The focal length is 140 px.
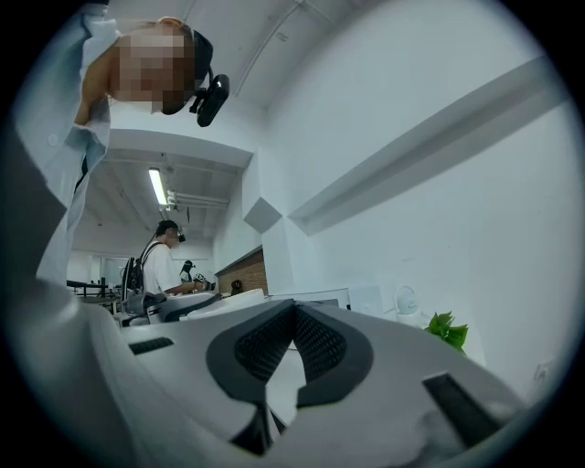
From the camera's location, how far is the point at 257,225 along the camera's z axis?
3.620ft

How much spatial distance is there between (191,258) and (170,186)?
238.7cm

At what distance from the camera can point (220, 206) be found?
2741 mm

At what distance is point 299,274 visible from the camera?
2.667ft

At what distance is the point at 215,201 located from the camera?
2616mm

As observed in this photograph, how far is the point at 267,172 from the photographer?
955 millimetres

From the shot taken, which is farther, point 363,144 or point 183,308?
point 363,144

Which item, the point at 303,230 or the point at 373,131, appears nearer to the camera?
the point at 373,131

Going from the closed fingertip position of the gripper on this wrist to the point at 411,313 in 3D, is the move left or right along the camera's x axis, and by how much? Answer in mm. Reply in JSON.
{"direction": "right", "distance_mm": 365}

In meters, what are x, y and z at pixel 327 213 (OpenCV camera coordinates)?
(0.210, -0.112, 0.828)

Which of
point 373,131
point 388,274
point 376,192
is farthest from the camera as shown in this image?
point 376,192

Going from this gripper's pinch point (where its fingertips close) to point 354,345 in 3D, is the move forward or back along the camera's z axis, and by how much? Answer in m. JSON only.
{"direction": "back", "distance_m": 0.059}

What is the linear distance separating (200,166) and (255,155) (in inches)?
67.44

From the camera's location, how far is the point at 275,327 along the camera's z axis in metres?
0.079

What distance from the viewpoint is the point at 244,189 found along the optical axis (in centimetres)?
117.0

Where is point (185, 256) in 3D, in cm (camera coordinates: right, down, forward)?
(-334.8, 76.9, 359.1)

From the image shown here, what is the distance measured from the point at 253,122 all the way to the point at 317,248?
1418 millimetres

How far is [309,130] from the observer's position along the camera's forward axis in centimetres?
75.2

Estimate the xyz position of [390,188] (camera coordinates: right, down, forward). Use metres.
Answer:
(0.438, -0.193, 0.531)

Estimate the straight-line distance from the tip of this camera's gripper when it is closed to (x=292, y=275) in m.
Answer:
0.712

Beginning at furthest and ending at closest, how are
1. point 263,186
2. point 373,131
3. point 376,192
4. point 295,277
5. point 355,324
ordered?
point 263,186
point 295,277
point 376,192
point 373,131
point 355,324

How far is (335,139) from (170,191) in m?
2.859

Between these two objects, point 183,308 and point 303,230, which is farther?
point 303,230

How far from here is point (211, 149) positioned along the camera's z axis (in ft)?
3.020

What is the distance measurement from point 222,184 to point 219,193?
0.323 m

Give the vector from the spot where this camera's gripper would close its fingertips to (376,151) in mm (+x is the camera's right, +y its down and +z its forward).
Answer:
(328, -365, 337)

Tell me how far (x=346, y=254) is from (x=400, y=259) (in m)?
0.274
